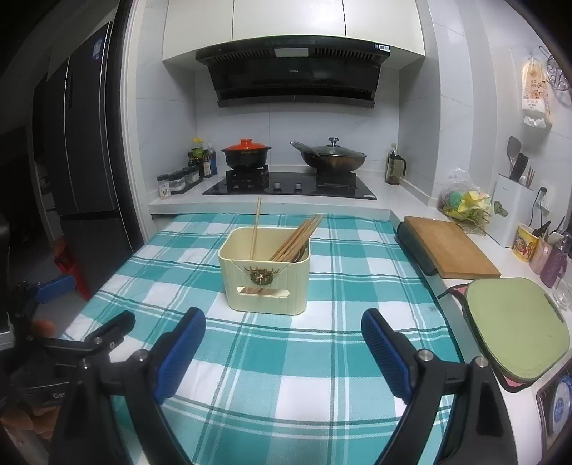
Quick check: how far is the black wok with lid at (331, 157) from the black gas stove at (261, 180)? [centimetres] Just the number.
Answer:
35.4
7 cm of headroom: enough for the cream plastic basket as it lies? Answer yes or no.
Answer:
No
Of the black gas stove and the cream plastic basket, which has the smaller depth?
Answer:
cream plastic basket
